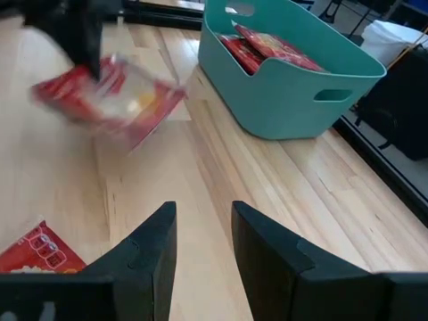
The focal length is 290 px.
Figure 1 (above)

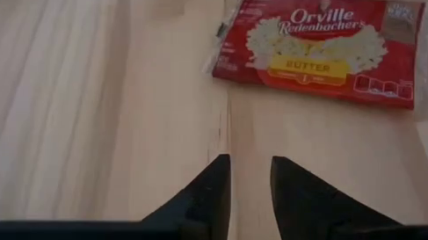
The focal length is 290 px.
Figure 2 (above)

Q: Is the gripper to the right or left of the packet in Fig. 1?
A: right
